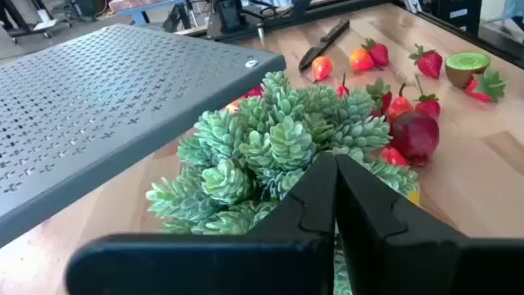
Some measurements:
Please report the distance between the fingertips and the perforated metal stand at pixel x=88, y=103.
Approx. 219 mm

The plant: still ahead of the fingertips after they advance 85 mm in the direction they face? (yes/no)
No

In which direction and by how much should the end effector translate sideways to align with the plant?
Left: 37 mm

